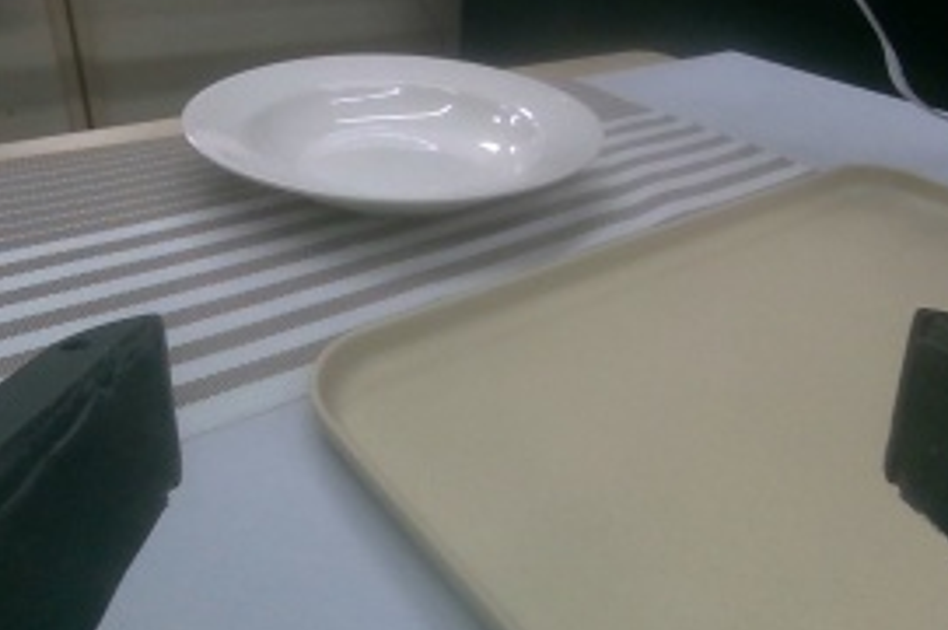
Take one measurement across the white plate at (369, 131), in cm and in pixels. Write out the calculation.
Physical size ≈ 20.3 cm
Opposite edges: (187, 134), (599, 134)
Apparent size = 599 − 187 = 412 px
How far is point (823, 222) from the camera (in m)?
0.39
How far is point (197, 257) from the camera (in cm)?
32.5
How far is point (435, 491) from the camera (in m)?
0.22
